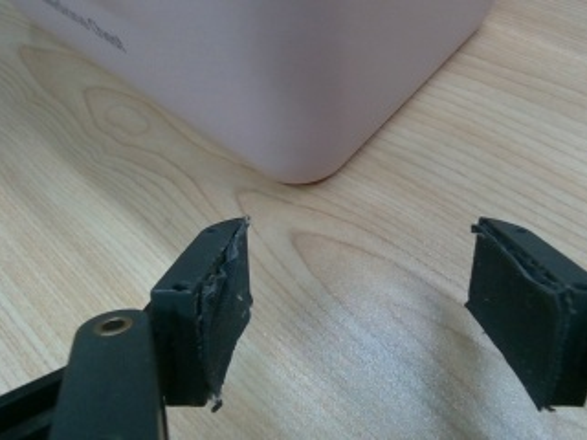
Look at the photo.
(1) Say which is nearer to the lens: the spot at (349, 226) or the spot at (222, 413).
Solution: The spot at (222, 413).
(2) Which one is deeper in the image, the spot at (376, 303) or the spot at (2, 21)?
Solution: The spot at (2, 21).
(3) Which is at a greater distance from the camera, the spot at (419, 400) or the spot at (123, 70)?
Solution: The spot at (123, 70).
